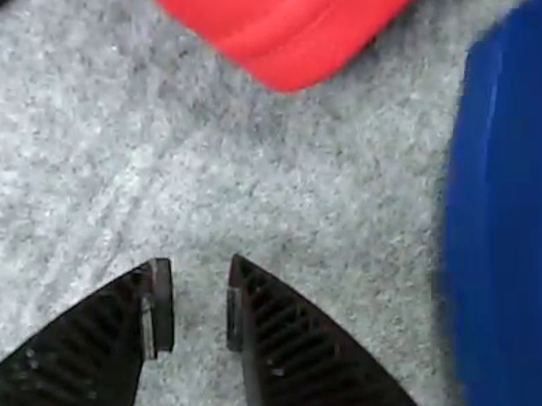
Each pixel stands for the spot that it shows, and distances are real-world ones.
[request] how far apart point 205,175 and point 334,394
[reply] 5.4 centimeters
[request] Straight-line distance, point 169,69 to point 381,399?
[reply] 7.3 centimeters
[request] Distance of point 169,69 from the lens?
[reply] 12.5 centimeters
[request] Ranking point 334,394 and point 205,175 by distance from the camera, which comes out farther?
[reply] point 205,175
